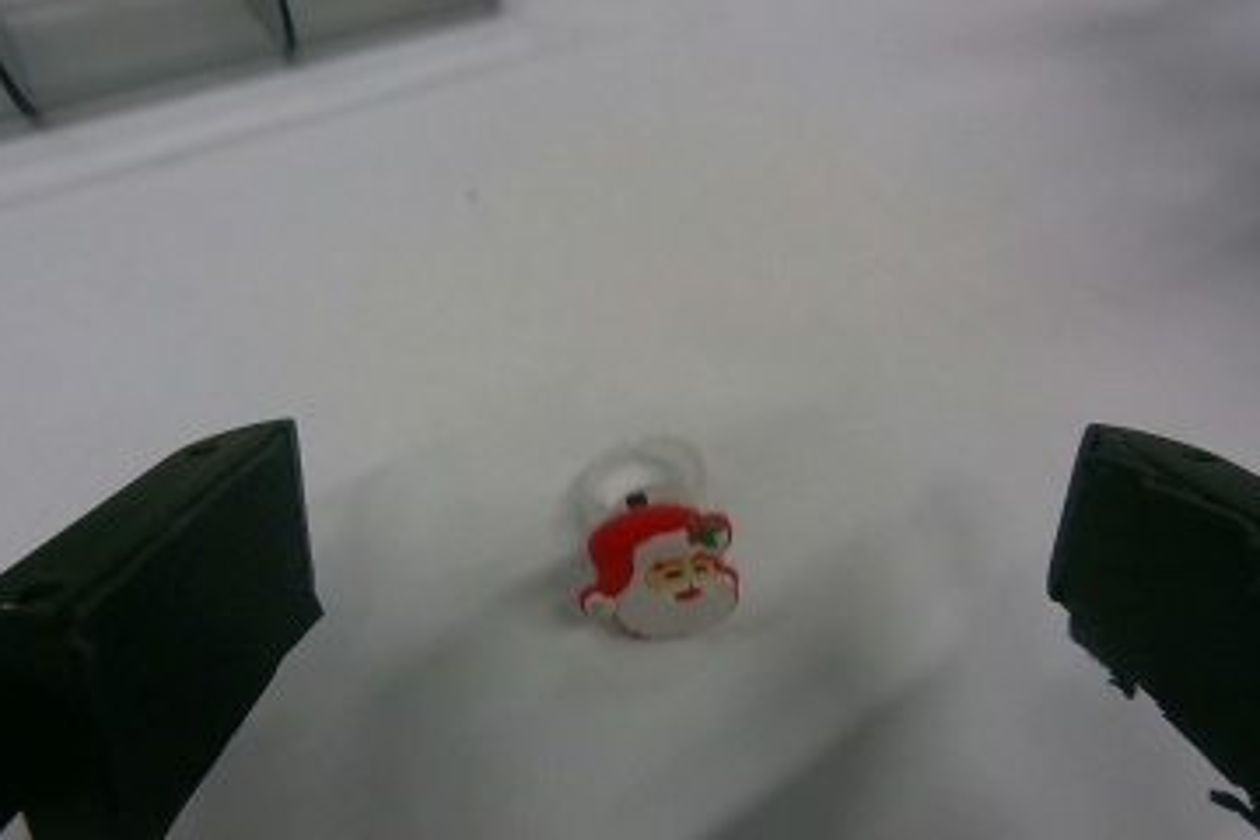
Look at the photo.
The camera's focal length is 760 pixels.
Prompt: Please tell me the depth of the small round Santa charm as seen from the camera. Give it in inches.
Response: 4.2 inches

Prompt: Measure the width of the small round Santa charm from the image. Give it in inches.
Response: 0.7 inches

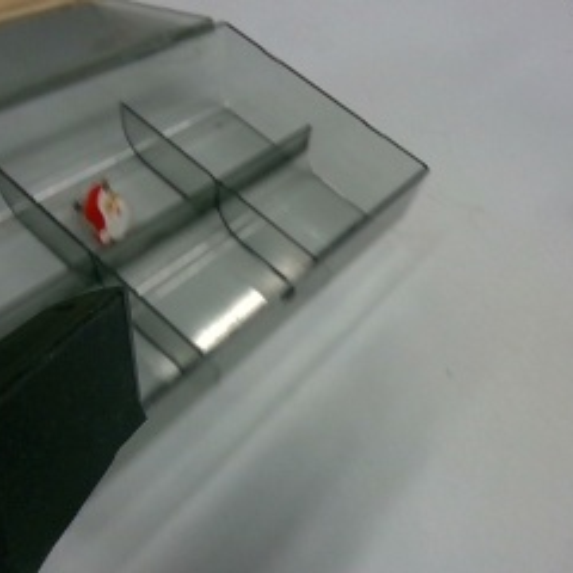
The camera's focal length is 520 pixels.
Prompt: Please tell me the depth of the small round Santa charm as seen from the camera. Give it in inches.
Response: 7.8 inches

